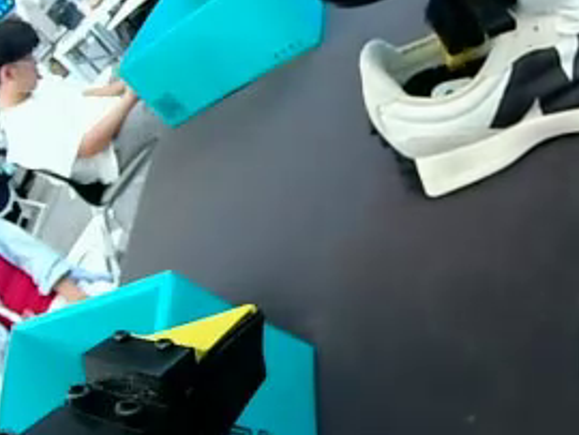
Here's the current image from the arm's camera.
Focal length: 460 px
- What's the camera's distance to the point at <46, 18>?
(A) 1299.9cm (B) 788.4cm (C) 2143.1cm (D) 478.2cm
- (D) 478.2cm
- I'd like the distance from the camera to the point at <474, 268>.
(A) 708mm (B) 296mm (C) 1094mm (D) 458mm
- (B) 296mm
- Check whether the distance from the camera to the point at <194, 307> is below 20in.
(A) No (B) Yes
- (B) Yes
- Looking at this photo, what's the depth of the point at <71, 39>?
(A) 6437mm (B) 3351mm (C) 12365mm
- (B) 3351mm
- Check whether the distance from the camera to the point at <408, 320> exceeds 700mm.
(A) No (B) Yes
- (A) No
